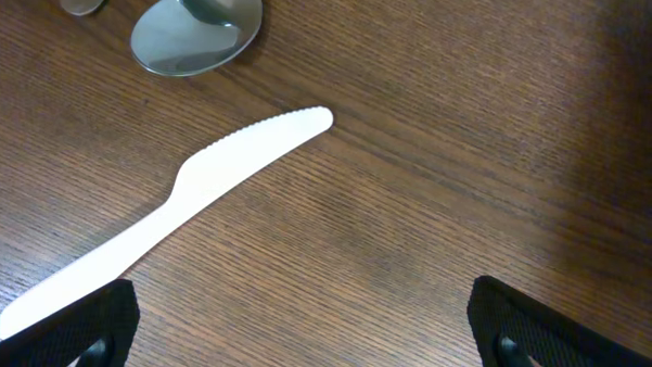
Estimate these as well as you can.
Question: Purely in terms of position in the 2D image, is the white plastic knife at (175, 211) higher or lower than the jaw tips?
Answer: Higher.

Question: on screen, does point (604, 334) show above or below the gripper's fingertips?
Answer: Below.

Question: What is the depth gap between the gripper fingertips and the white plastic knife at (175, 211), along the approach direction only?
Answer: Roughly 65 millimeters.

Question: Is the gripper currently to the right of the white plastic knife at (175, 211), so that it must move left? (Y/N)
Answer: Y.

